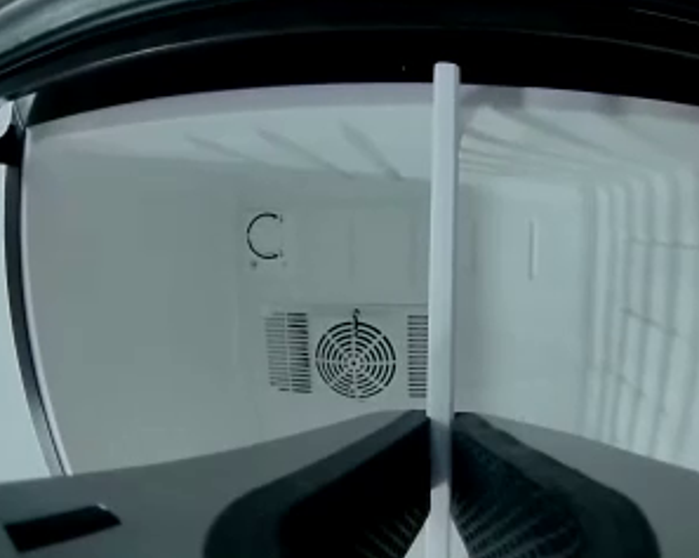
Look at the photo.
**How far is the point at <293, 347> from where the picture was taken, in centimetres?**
38.9 centimetres

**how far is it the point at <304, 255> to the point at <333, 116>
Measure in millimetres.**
233 millimetres

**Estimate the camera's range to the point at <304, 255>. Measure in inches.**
14.5 inches

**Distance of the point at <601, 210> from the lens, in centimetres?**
27.3 centimetres

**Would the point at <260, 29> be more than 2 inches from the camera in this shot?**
yep

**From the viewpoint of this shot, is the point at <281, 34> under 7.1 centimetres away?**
nope

